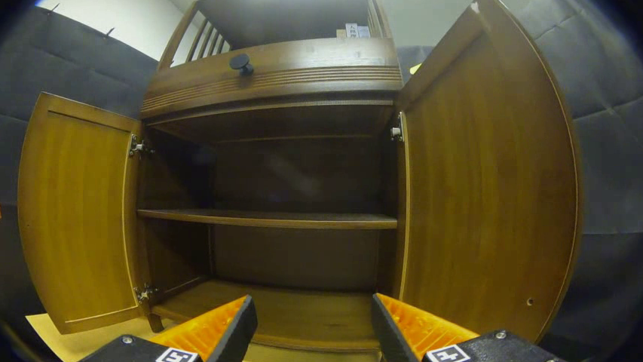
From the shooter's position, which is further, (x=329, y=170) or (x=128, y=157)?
(x=329, y=170)

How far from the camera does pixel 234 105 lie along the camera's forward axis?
38.8 cm

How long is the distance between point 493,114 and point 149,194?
0.62m

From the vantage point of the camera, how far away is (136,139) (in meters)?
0.40

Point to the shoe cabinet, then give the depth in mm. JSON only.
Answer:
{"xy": [274, 93], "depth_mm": 372}

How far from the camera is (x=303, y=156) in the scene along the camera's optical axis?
727mm

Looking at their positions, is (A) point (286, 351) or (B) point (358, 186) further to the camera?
(B) point (358, 186)

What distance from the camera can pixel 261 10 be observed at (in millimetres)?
623

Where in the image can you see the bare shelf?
(267,218)

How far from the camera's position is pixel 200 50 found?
2.107ft

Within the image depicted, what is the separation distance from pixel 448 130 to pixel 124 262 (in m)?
0.61

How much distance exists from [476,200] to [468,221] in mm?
23

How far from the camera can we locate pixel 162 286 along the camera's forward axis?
0.46 meters

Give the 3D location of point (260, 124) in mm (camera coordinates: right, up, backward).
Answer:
(-135, 145, -511)

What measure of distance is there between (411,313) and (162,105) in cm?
55.0

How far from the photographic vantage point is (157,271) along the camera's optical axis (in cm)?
45.4

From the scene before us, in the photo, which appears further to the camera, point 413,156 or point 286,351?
point 286,351

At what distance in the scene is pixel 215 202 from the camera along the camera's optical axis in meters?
0.75

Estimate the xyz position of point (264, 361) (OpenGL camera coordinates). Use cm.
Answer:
(-11.8, -44.1, -37.0)
